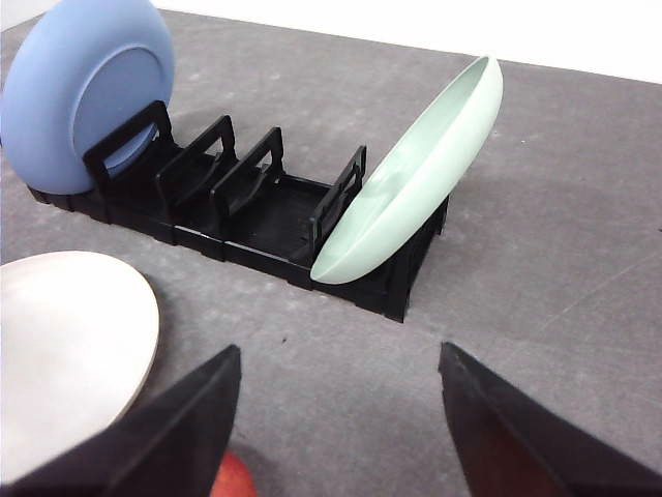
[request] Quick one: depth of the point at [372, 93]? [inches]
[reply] 24.1 inches.
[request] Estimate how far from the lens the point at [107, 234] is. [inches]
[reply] 17.6 inches.
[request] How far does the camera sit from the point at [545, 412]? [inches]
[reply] 3.5 inches.
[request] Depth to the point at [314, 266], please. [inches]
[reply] 14.0 inches.
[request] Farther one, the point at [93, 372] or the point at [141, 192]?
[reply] The point at [141, 192].
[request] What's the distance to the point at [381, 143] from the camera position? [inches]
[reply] 21.1 inches.
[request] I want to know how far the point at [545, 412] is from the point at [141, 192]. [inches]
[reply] 17.8 inches.
